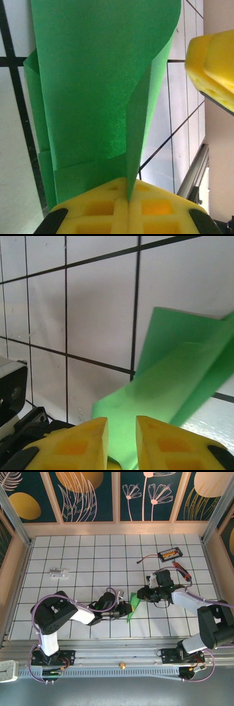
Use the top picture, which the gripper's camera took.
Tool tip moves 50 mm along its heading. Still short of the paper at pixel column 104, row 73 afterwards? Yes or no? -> No.
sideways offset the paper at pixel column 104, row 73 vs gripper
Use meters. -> Left 0.010 m.
